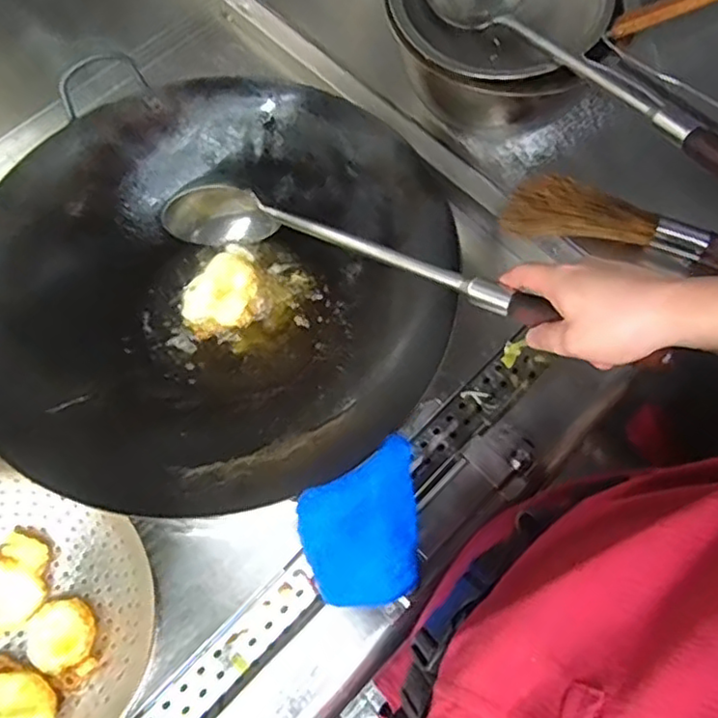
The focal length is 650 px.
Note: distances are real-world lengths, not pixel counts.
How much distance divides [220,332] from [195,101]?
0.276 meters

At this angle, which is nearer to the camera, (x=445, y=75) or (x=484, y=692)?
(x=484, y=692)

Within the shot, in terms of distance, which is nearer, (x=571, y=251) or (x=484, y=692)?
(x=484, y=692)

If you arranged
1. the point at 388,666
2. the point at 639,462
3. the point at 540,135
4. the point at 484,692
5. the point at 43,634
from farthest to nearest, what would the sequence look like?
the point at 639,462
the point at 540,135
the point at 43,634
the point at 388,666
the point at 484,692

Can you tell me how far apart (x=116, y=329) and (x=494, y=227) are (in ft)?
1.597

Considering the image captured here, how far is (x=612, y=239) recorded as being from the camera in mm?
787

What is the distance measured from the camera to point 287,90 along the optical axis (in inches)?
29.40

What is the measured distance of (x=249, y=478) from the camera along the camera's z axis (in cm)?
57.4

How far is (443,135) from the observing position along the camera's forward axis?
2.819 ft

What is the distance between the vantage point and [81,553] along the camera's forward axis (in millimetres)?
710

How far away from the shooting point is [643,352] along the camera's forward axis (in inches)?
17.99

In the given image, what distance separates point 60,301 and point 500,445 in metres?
0.492

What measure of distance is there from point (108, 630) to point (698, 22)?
987 mm

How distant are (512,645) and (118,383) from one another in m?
0.531

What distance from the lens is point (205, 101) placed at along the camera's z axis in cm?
76.1

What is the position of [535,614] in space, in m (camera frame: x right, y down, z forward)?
(0.082, 0.118, 0.308)

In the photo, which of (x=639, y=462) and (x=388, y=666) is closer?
(x=388, y=666)

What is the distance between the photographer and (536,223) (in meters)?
0.790

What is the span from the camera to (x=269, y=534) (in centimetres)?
73.0

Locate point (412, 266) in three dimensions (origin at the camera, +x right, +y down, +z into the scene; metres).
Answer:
(0.049, -0.085, 0.597)

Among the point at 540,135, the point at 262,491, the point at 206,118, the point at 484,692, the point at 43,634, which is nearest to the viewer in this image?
the point at 484,692

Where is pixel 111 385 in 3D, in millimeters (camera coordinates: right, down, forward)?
(-264, 28, 705)

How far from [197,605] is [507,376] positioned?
434 mm
